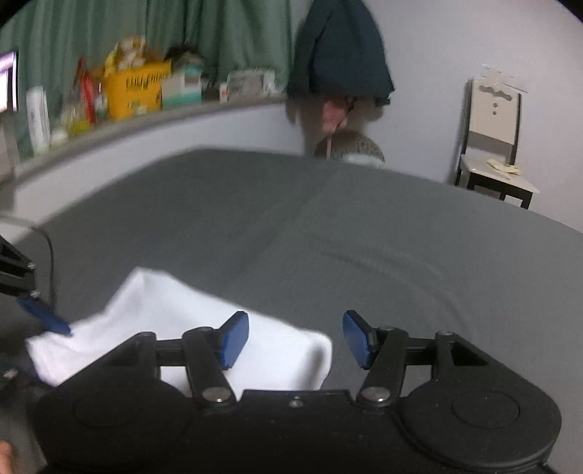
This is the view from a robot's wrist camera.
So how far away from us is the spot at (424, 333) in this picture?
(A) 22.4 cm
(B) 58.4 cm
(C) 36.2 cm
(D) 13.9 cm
(A) 22.4 cm

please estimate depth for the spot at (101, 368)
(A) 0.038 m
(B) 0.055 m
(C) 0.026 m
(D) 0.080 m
(B) 0.055 m

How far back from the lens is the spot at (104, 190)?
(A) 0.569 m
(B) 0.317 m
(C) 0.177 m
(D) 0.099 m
(A) 0.569 m

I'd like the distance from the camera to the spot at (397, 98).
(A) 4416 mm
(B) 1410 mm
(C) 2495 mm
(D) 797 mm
(B) 1410 mm

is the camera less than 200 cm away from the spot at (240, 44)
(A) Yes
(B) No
(A) Yes

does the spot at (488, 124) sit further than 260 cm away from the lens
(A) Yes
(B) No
(B) No

